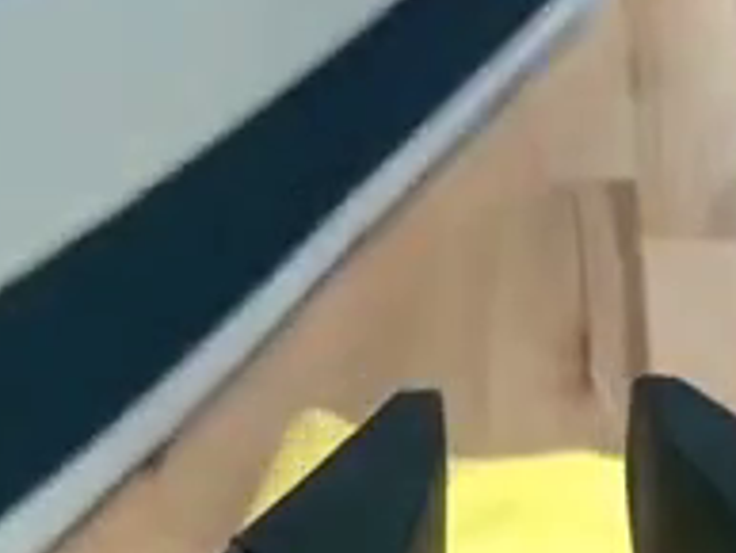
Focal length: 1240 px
Which one is farther, camera-wise: pixel (612, 173) or pixel (684, 535)? Answer in a sentence.

It's pixel (612, 173).

Work out how far pixel (177, 509) is from the camera's viewpoint. Answer in a sentence.

Its depth is about 12.6 inches.

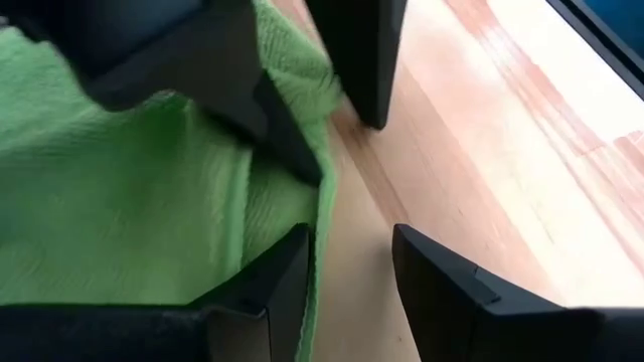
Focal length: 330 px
Work out how far pixel (10, 172) is from the camera's viewpoint. Answer in a sentence.

Its depth is about 4.0 inches.

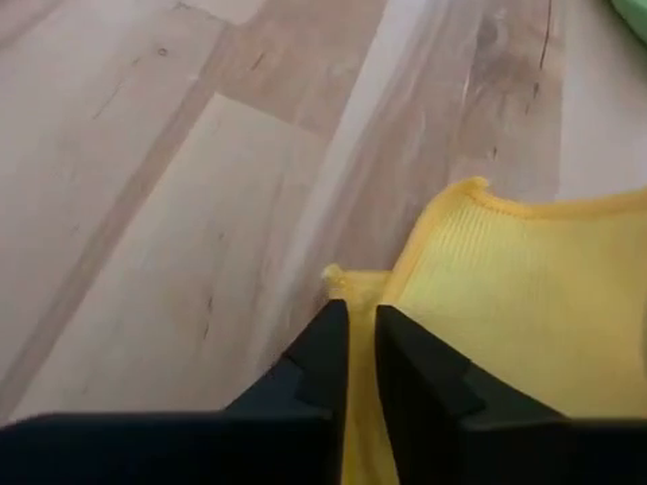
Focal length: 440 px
Work out how far pixel (97, 297) is from the camera's viewpoint. Answer in a sentence.

Its depth is about 4.4 inches.

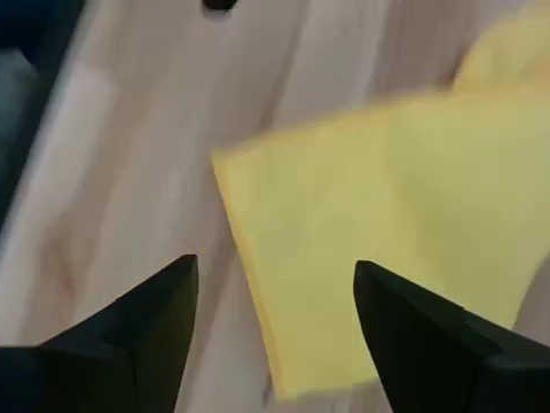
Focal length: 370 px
Work out how far pixel (50, 129) is from the camera's viewpoint. Answer in a sentence.

Its depth is about 8.8 inches.

